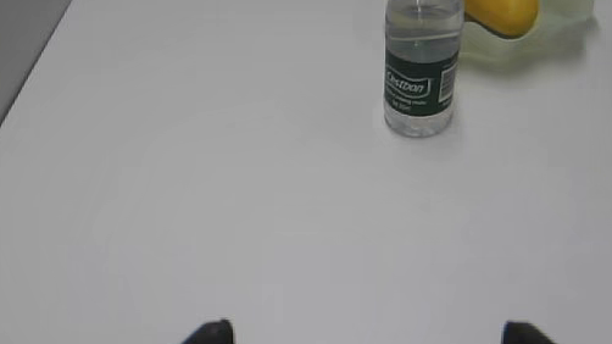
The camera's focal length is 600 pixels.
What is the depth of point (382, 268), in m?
0.420
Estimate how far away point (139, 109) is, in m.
0.540
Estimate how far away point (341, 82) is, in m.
0.563
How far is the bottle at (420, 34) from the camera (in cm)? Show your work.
Real span ≈ 5.6 cm
Endpoints: (385, 34), (459, 35)
Span in the image = sqrt((459 - 385)^2 + (35 - 34)^2) = 74 px
Depth = focal length * real span / span in the image = 600 * 5.6 / 74 = 45.4 cm
